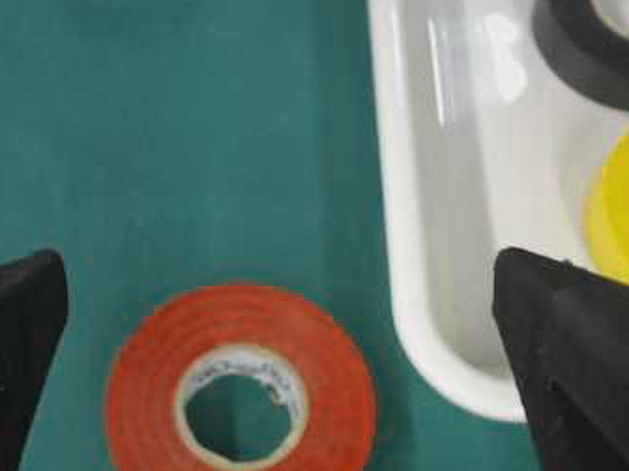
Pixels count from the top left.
> Please compare the spot at pixel x=29, y=314 and the spot at pixel x=369, y=146 and say which is nearer to the camera.
The spot at pixel x=29, y=314 is closer to the camera.
> What's the z-distance of the spot at pixel x=161, y=116 from the camera? (in m)
Looks like 0.386 m.
> which is nearer, the spot at pixel x=42, y=286 or the spot at pixel x=49, y=458
Closer: the spot at pixel x=42, y=286
